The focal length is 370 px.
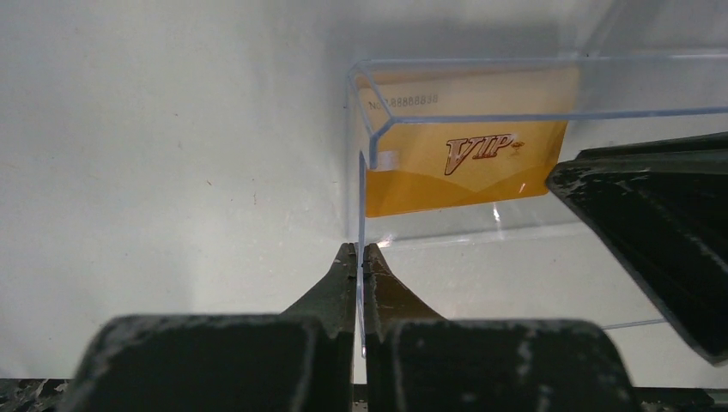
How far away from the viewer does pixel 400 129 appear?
13.5 cm

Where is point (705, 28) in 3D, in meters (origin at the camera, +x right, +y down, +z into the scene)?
(0.138, -0.072, 0.149)

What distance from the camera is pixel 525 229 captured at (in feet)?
0.65

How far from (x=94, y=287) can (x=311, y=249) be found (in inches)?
4.04

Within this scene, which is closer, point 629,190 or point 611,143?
point 629,190

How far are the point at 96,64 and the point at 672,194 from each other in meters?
0.19

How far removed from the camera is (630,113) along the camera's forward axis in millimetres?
164

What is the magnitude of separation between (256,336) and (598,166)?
143 mm

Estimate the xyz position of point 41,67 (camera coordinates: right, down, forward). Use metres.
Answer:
(-0.106, -0.045, 0.119)

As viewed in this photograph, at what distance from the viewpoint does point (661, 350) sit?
0.30m

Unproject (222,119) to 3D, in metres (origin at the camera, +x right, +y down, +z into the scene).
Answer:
(-0.054, -0.033, 0.138)

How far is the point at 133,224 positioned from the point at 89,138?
0.04m

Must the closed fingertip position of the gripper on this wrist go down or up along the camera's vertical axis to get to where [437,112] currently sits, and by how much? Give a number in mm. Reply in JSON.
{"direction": "up", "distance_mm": 54}

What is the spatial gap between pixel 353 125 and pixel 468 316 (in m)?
0.15

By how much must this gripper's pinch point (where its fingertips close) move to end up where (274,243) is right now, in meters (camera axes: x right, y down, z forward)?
(-0.042, -0.002, 0.025)

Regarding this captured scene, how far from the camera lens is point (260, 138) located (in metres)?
0.14

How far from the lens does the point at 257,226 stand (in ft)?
0.55

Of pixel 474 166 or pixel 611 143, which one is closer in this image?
pixel 474 166

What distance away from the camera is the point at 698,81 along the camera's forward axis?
163 millimetres

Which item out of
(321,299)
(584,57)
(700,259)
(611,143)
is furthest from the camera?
(611,143)

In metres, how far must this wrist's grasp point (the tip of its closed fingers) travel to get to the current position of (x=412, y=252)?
0.05

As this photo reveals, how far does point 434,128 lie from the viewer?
0.14 meters

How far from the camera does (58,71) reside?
0.395 ft

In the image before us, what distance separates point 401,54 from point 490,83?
0.04m

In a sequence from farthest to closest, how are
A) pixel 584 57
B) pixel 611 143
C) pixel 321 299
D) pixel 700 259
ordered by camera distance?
pixel 611 143 → pixel 584 57 → pixel 700 259 → pixel 321 299

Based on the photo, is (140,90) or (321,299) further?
(140,90)

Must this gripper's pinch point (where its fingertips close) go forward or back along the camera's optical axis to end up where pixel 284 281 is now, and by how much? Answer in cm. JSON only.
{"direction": "forward", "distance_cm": 4.0}
